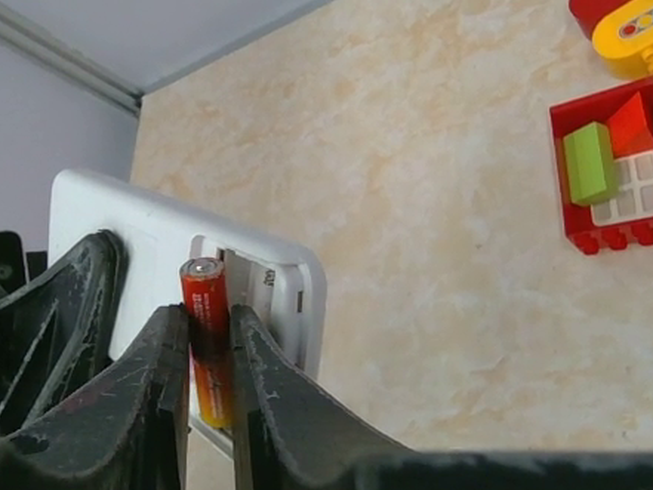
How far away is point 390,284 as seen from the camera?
0.530 metres

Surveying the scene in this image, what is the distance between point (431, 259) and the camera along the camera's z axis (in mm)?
516

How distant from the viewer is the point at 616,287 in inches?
17.12

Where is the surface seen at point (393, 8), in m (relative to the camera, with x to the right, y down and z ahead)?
(0.062, -0.228, 0.628)

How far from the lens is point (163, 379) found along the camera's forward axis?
0.320 feet

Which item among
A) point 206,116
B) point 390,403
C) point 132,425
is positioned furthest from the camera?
point 206,116

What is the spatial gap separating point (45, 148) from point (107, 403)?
780mm

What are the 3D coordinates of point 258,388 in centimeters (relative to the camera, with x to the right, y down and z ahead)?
(-1.0, 2.1, 9.5)

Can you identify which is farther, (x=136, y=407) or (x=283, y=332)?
(x=283, y=332)

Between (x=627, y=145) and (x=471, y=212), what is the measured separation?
4.47 inches

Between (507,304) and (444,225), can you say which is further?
(444,225)

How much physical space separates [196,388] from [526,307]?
355 mm

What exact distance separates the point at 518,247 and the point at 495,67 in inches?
6.19

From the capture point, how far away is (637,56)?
446 millimetres

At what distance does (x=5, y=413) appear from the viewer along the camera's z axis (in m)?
0.198

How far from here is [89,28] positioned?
0.770 metres

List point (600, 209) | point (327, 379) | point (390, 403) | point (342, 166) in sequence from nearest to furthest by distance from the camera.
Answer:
point (600, 209) → point (390, 403) → point (327, 379) → point (342, 166)

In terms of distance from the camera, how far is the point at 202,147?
73.8cm

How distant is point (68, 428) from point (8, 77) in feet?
2.623

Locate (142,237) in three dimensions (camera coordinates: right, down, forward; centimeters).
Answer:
(-5.1, -0.2, 17.1)

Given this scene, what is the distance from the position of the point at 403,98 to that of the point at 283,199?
5.78 inches

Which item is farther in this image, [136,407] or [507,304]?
[507,304]

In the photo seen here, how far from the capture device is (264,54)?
723mm
